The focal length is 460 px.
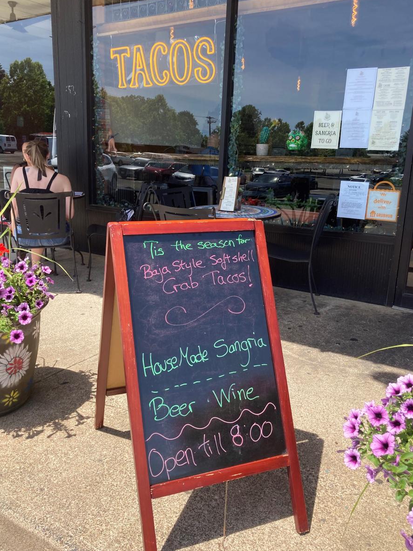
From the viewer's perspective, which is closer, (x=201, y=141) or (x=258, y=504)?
(x=258, y=504)

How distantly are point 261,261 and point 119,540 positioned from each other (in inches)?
48.0

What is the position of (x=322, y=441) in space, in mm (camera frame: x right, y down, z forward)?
(594, 848, 2360)

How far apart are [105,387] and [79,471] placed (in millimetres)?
398

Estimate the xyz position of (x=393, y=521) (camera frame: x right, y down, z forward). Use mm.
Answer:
(746, 984, 1848)

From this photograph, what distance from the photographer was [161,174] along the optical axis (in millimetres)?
5874

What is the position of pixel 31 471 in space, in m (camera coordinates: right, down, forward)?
(-0.79, 0.89, 2.10)

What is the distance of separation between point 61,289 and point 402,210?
337 cm

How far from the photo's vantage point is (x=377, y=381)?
2944mm

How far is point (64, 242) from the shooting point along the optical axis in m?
4.57

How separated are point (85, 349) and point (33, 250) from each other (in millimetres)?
1941

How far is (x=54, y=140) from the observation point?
6.47 metres

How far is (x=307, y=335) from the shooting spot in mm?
3669

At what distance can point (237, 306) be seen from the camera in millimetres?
1923

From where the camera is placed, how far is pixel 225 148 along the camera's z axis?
200 inches

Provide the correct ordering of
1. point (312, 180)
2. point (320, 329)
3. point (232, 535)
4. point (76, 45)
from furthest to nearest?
1. point (76, 45)
2. point (312, 180)
3. point (320, 329)
4. point (232, 535)

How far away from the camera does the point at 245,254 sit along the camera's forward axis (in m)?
1.99

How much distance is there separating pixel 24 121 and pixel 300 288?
499 cm

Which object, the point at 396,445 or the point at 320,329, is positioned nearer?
the point at 396,445

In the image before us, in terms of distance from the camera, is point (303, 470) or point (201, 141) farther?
point (201, 141)

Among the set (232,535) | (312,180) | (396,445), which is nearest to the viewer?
(396,445)

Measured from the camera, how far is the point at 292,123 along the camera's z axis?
4858 millimetres

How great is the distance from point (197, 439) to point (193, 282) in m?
0.61
